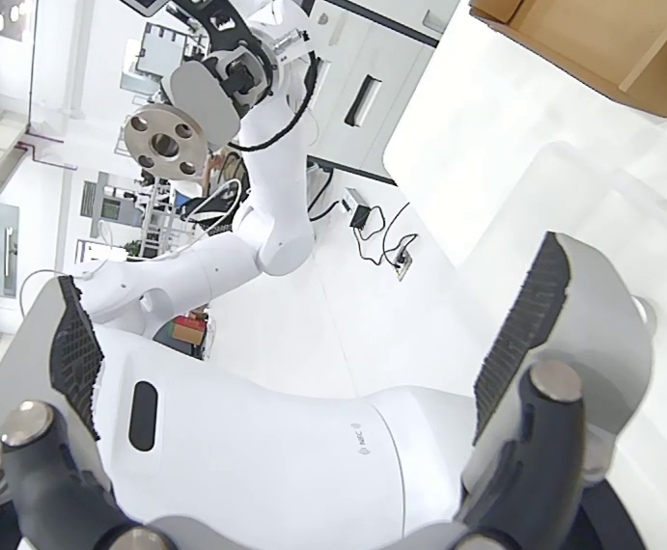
point x=657, y=103 camera depth ... 39cm
sensor-to-point x=363, y=401 distance ... 57cm
Euclidean distance point x=195, y=70 to point x=657, y=103 ... 39cm
point x=47, y=367 observed depth ... 9cm
